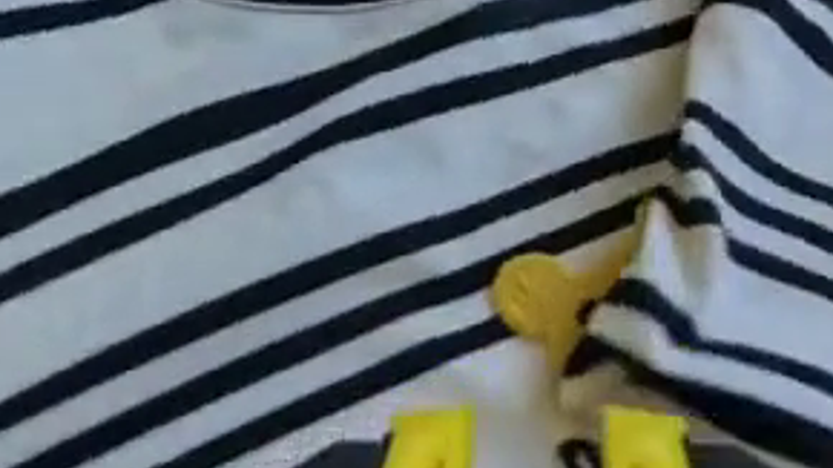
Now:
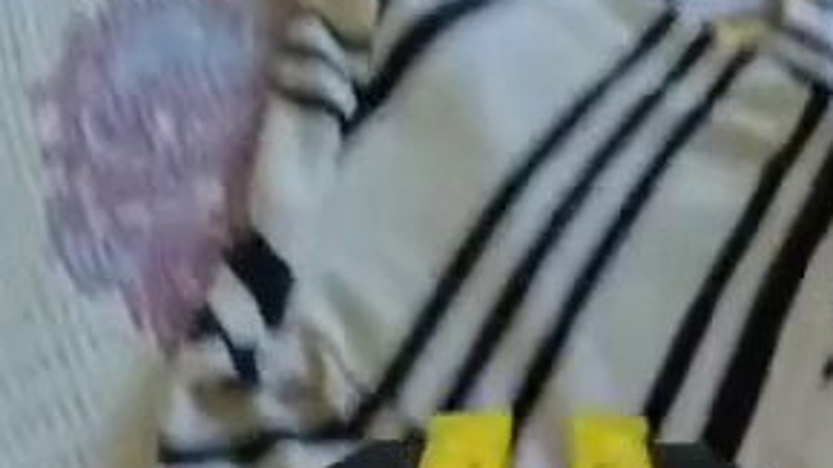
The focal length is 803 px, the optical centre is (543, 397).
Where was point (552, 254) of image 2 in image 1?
out of view
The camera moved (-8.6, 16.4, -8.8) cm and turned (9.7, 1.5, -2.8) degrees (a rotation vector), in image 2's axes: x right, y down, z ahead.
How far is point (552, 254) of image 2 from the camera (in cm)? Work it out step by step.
Match in image 1: out of view, so can't triangulate
Depth by eye ≈ 25.3 cm
